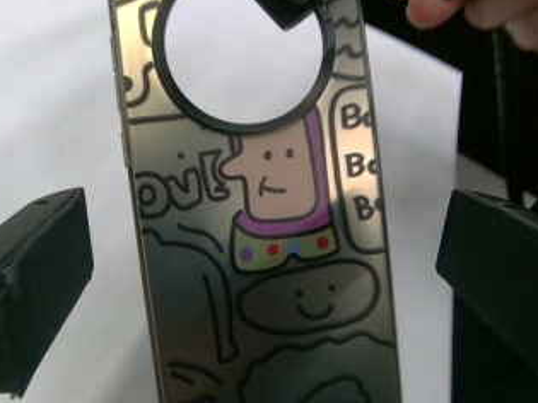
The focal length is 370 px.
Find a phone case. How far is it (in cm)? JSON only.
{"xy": [257, 204], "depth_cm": 9.2}
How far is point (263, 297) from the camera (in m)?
0.092
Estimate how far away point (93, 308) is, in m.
0.161
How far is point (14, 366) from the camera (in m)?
0.077
